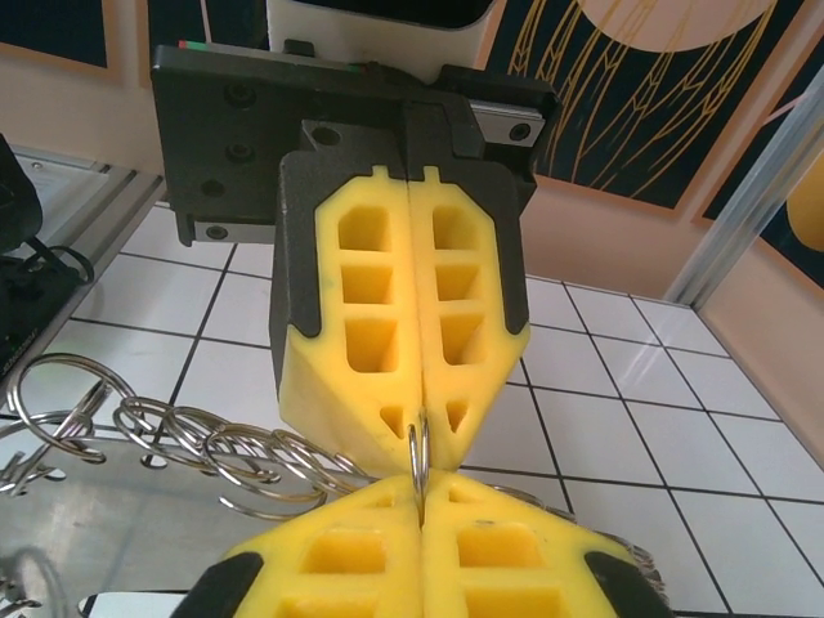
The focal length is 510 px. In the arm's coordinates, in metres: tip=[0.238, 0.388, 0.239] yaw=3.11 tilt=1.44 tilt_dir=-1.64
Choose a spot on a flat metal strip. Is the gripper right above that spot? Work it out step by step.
Flat metal strip: at (117, 516)
Where the gripper would land: below the picture
Error right in the picture ≈ -0.117 m
Error up in the picture ≈ 0.116 m
Picture right, in the arm's axes = (cos(yaw), sin(yaw)) = (cos(3.11), sin(3.11)) = (-1.000, 0.032)
Picture up, in the arm's axes = (-sin(yaw), cos(yaw)) = (-0.032, -1.000)
Move = error right × picture right + error up × picture up = -0.117 × (-1.000, 0.032) + 0.116 × (-0.032, -1.000) = (0.113, -0.120) m
Target = tip + move = (0.238, 0.388) + (0.113, -0.120) = (0.351, 0.268) m
Distance to move = √(0.113² + (-0.120)²) = 0.165 m
Lined up (within 0.02 m)? 0.165 ≥ 0.02, so no
